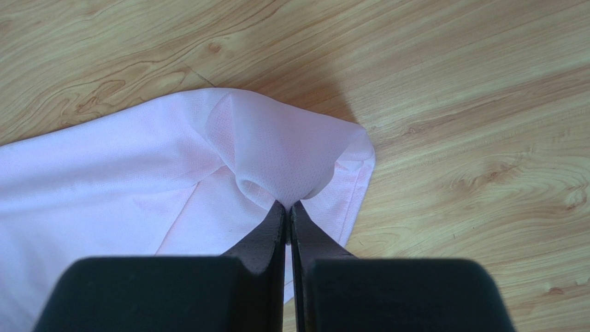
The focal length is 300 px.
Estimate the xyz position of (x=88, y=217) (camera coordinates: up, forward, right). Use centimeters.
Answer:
(-4.9, 27.6, -19.0)

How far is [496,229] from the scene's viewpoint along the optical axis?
0.23 metres

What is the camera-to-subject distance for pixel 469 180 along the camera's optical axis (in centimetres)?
22.6

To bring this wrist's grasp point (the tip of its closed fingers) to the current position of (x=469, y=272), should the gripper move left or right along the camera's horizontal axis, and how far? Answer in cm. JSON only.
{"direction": "right", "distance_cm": 2.0}

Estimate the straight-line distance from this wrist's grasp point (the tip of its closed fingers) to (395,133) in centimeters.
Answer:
11.5

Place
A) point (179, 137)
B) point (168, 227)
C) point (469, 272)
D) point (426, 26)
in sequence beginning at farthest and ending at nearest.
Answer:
1. point (168, 227)
2. point (179, 137)
3. point (426, 26)
4. point (469, 272)

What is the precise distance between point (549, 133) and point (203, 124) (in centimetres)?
25.3

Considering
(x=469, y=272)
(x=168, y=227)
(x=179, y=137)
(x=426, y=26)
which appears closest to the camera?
(x=469, y=272)

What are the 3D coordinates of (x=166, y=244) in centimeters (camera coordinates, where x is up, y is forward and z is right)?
(-7.4, 27.6, -11.6)

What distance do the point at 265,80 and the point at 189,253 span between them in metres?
0.17

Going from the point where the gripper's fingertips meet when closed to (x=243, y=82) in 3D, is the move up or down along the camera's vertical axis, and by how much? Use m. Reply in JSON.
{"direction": "up", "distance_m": 0.079}

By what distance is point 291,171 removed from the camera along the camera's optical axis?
0.484ft

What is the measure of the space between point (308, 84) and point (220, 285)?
0.20 m

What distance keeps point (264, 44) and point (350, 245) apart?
17.5 centimetres

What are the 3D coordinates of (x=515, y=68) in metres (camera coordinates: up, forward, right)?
(0.065, 0.200, 0.152)

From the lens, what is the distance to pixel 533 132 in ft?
0.69

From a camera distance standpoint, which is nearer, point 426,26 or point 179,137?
point 426,26

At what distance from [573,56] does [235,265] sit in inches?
10.34

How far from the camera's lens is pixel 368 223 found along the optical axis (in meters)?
0.25

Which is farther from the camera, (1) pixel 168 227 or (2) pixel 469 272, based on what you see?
(1) pixel 168 227

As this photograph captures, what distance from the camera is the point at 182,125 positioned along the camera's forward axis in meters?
0.23

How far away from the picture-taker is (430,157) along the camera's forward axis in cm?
22.4

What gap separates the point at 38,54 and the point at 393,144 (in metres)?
0.29

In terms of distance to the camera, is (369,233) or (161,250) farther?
(161,250)

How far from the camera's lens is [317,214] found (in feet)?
0.81

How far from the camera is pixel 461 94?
209 mm

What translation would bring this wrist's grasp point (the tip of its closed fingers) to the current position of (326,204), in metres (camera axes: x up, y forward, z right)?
(-0.015, 0.094, 0.030)
